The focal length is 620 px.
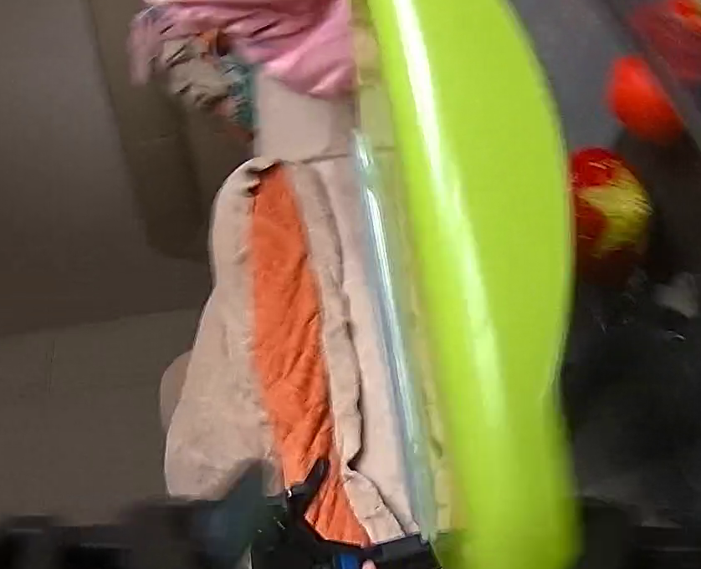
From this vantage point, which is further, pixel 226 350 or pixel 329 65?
pixel 226 350

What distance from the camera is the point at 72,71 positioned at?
7.057ft

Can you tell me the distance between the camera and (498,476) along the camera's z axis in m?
0.09

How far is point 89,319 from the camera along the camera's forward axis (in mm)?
3501

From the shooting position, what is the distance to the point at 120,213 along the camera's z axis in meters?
2.85

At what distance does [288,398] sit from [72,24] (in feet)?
5.92

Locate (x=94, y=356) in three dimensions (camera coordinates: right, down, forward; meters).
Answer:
(-1.493, 0.396, 3.410)

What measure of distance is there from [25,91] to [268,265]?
5.815ft

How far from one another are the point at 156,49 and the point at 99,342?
7.102ft

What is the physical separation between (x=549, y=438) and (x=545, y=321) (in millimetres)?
17

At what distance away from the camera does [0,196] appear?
8.528 feet

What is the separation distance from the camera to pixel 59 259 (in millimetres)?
3029

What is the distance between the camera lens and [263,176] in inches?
45.68

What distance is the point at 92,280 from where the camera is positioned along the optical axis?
3.21 meters

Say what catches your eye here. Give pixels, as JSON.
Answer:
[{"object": "green case", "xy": [471, 231]}]

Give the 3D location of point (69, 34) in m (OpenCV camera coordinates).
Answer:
(-1.038, -0.941, 2.017)

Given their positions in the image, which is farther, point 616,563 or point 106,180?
point 106,180

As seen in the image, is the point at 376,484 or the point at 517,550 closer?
the point at 517,550
